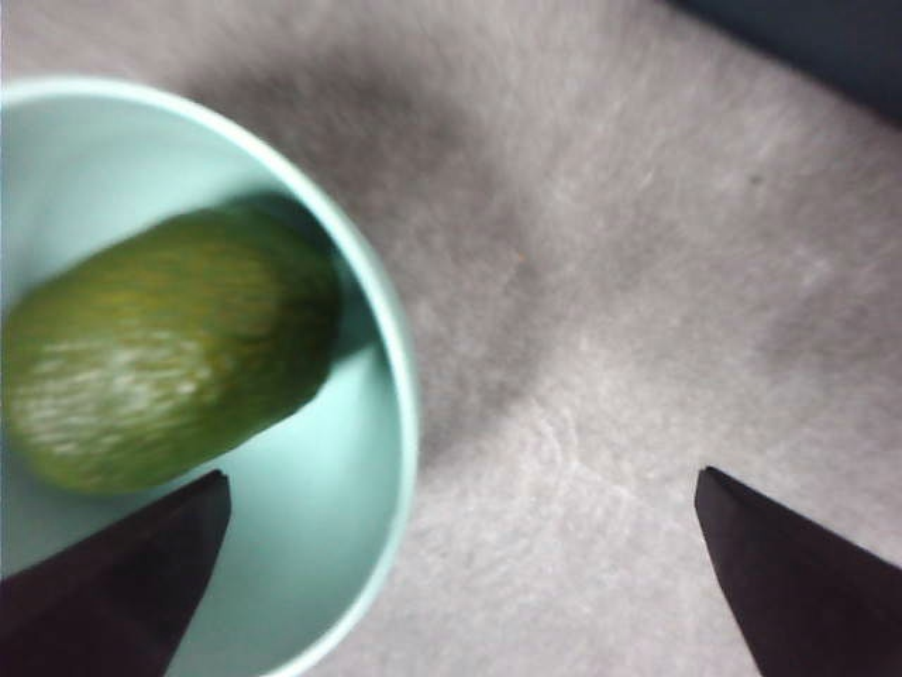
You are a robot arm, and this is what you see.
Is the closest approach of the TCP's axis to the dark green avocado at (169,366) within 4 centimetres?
no
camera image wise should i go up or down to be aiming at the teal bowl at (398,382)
up
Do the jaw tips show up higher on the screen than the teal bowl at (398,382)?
no
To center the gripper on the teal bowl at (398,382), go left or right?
left
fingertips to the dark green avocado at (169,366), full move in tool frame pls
left by 5.6 centimetres, up by 2.3 centimetres, forward by 0.7 centimetres
